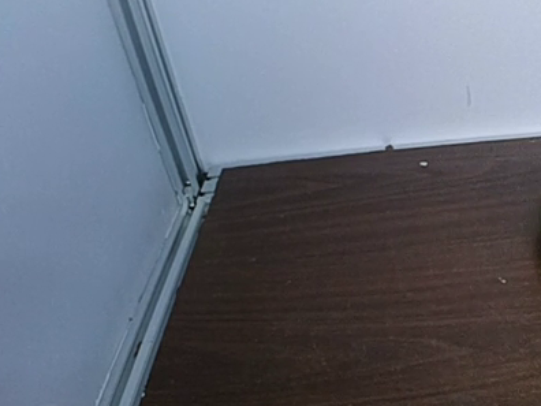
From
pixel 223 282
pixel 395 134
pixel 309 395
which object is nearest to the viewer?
pixel 309 395

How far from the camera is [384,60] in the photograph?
43.3cm

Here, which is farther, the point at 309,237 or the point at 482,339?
the point at 309,237

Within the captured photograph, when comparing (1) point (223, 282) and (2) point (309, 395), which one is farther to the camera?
(1) point (223, 282)

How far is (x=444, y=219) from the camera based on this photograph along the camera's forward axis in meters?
0.346

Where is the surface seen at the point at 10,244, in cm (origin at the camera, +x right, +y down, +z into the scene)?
(-15.4, 2.4, 24.2)

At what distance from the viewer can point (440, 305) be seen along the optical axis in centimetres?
27.8

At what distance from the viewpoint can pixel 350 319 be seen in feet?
0.939

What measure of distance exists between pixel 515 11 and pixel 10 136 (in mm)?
448

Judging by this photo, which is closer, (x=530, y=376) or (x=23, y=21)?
(x=530, y=376)

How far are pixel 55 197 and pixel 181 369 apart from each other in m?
0.144

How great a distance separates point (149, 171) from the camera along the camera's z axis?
0.442m

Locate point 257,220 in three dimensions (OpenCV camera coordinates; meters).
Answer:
(-0.011, 0.015, 0.394)

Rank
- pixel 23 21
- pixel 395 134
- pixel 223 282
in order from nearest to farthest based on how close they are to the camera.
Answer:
pixel 23 21, pixel 223 282, pixel 395 134

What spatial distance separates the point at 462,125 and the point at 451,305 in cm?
24.9

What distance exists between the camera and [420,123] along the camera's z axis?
464 mm

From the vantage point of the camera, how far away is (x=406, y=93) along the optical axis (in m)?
0.448

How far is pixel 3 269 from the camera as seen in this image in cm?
23.3

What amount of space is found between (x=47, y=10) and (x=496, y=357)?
0.383 m

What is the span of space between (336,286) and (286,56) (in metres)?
0.244

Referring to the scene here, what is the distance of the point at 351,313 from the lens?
0.290 m

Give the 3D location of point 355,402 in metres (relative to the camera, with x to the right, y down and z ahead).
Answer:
(0.048, 0.110, 0.235)

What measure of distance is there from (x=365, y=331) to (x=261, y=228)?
0.140m
